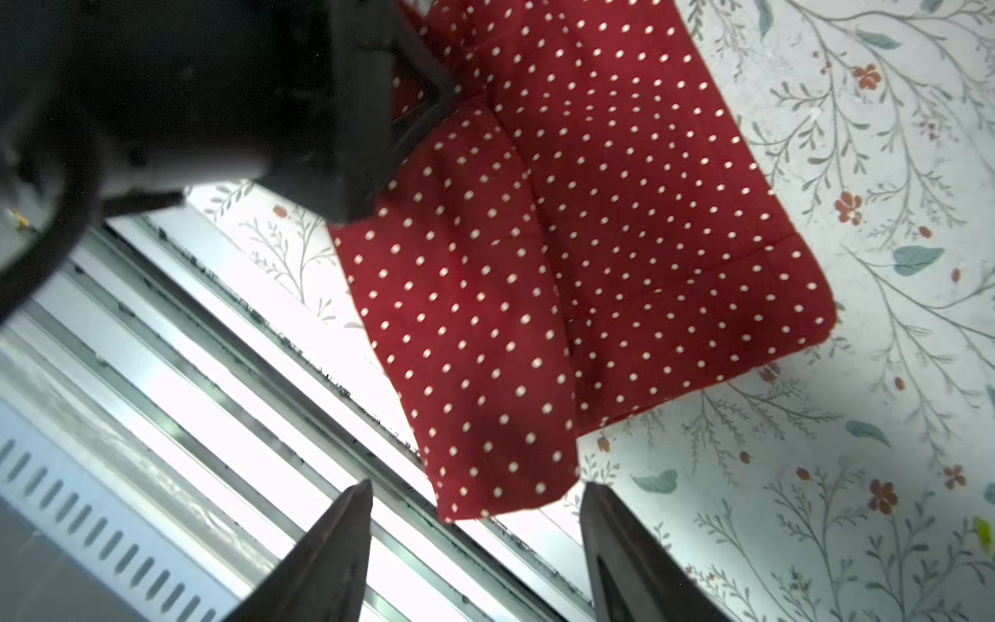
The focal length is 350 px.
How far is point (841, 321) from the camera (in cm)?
21.9
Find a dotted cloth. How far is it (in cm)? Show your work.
Position in the image: (582, 266)
Edges: (365, 323), (733, 120)
Size in the image = sqrt((733 - 365)**2 + (323 - 120)**2) = 420 px
Real size ~ 24.2 cm
Distance from the camera = focal length * real size / size in the image = 350 * 24.2 / 420 = 20.2 cm
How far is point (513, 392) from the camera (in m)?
0.169
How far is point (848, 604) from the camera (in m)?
0.215
